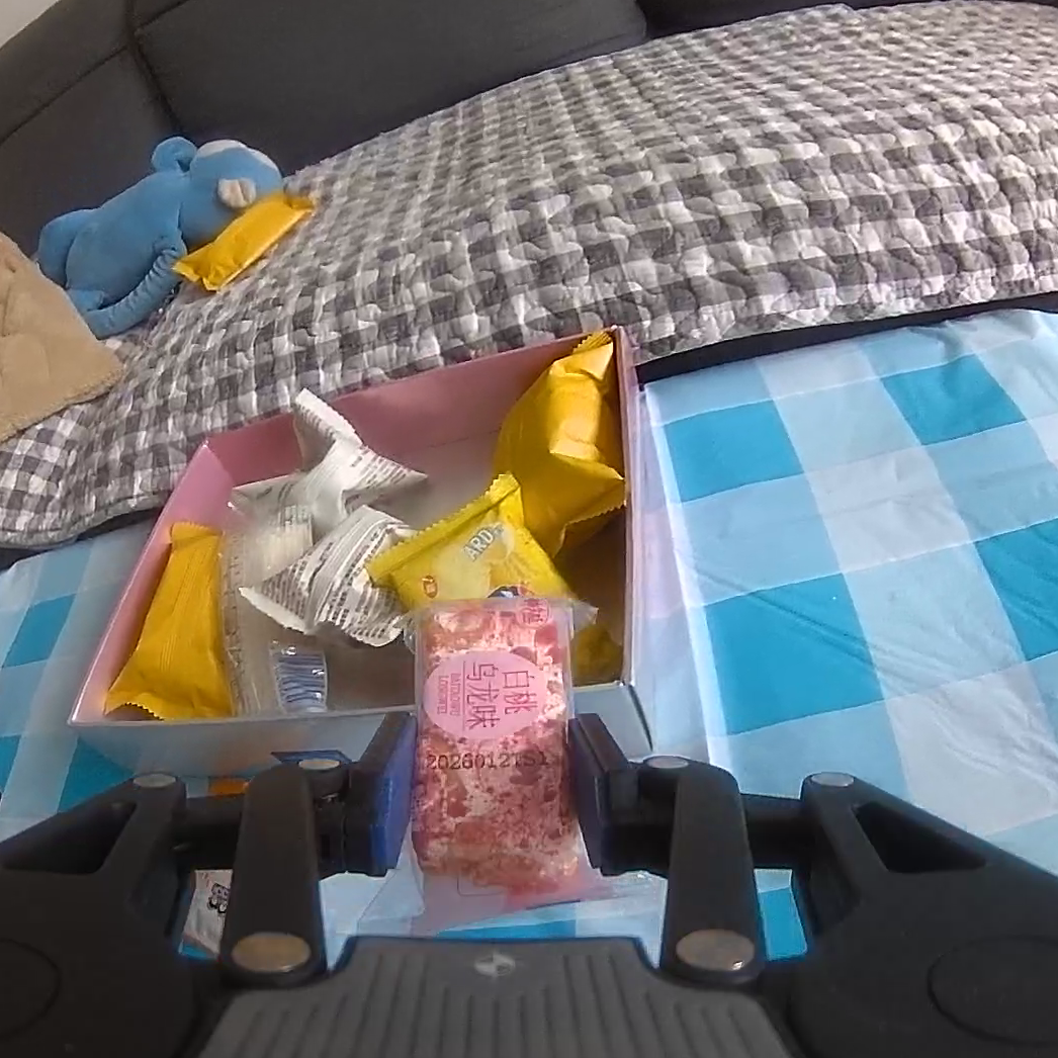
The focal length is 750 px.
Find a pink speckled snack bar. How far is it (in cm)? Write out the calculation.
Pixel: (494, 740)
Edges: (488, 599), (497, 888)
Span in pixels = √((497 - 488)² + (888 - 599)²) = 289 px
True span ≈ 5.2 cm
Depth = focal length · true span / span in pixels = 750 · 5.2 / 289 = 13.5 cm
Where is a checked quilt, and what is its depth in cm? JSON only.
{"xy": [752, 204], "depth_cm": 35.4}
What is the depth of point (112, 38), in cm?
72.9
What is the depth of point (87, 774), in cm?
34.4
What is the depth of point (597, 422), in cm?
30.0
